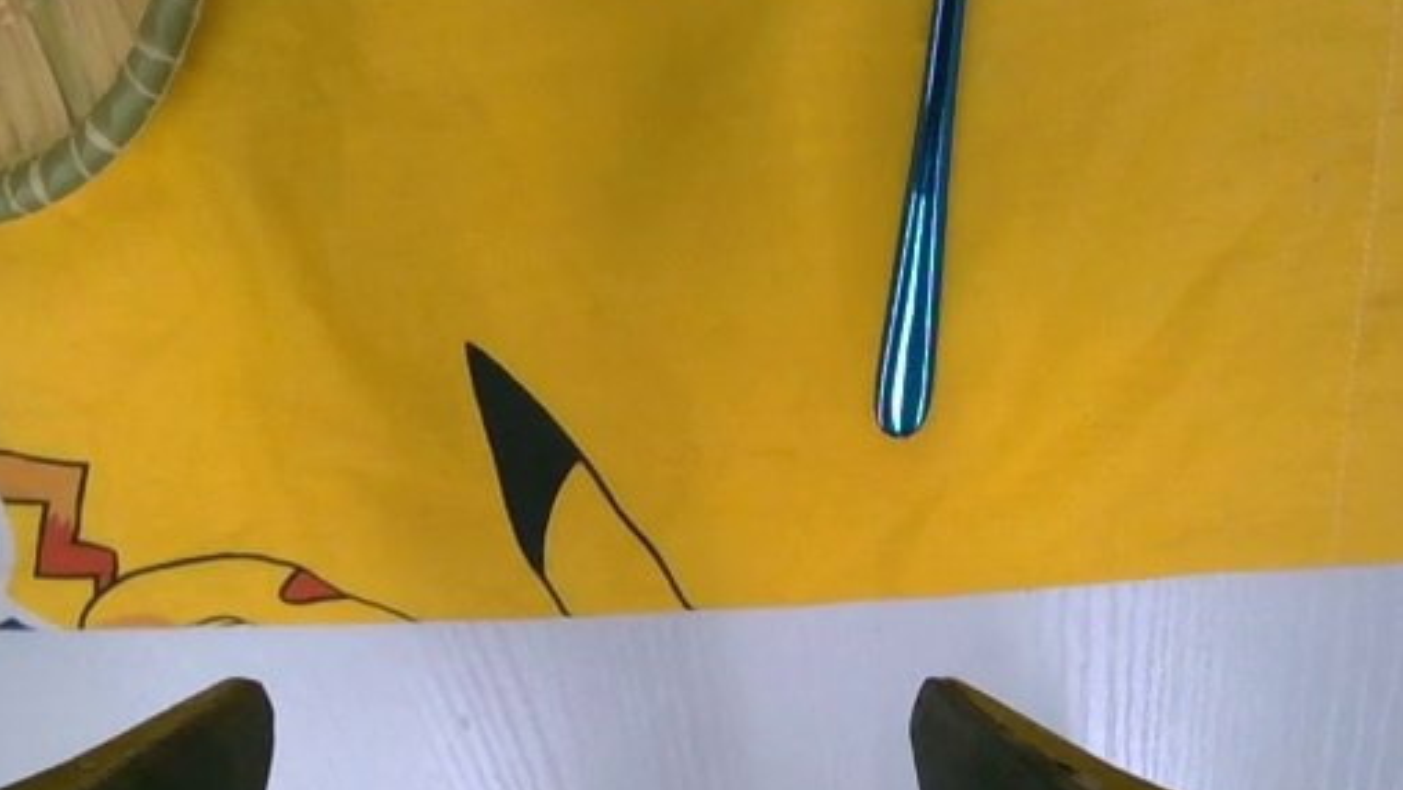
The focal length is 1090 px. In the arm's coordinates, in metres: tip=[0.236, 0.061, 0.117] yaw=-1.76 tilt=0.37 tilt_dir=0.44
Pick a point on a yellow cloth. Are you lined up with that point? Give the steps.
Yellow cloth: at (575, 122)
Spot straight below the gripper: (702, 386)
Offset right in the picture: about -0.028 m
Offset up in the picture: about 0.054 m
Picture right, in the arm's axes = (cos(yaw), sin(yaw)) = (cos(-1.76), sin(-1.76)) = (-0.188, -0.982)
Picture up, in the arm's axes = (-sin(yaw), cos(yaw)) = (0.982, -0.188)
Move = offset right * picture right + offset up * picture up = -0.028 * (-0.188, -0.982) + 0.054 * (0.982, -0.188) = (0.058, 0.017) m
Goal = tip + move = (0.236, 0.061) + (0.058, 0.017) = (0.294, 0.078) m
Length of the move = sqrt(0.058^2 + 0.017^2) = 0.060 m
Lined up (within 0.02 m)? 0.060 >= 0.02, so no
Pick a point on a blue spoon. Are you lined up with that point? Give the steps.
Blue spoon: at (907, 349)
Spot straight below the gripper: (702, 386)
Offset right in the picture: about 0.041 m
Offset up in the picture: about 0.014 m
Picture right, in the arm's axes = (cos(yaw), sin(yaw)) = (cos(-1.76), sin(-1.76)) = (-0.188, -0.982)
Picture up, in the arm's axes = (-sin(yaw), cos(yaw)) = (0.982, -0.188)
Move = offset right * picture right + offset up * picture up = 0.041 * (-0.188, -0.982) + 0.014 * (0.982, -0.188) = (0.006, -0.043) m
Goal = tip + move = (0.236, 0.061) + (0.006, -0.043) = (0.242, 0.018) m
Length of the move = sqrt(0.006^2 + (-0.043)^2) = 0.043 m
Lined up (within 0.02 m)? 0.043 >= 0.02, so no
